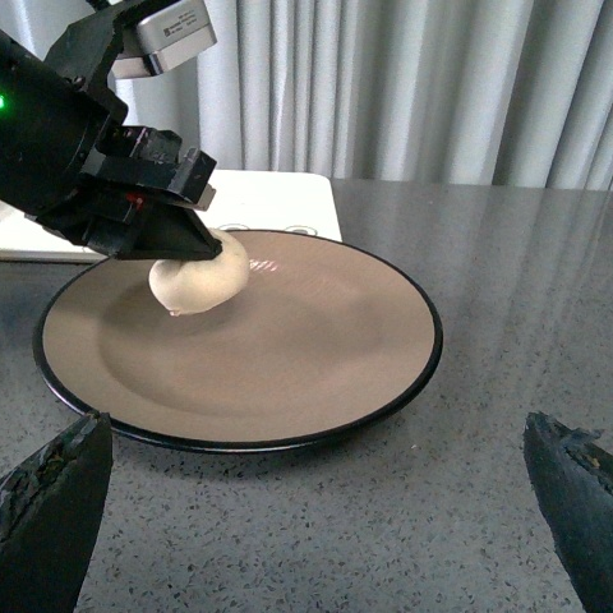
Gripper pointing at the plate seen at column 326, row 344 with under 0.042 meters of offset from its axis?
No

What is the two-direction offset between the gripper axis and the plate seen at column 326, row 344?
2.8 centimeters right; 10.2 centimeters down.

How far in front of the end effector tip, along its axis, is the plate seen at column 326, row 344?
18.3 centimeters.

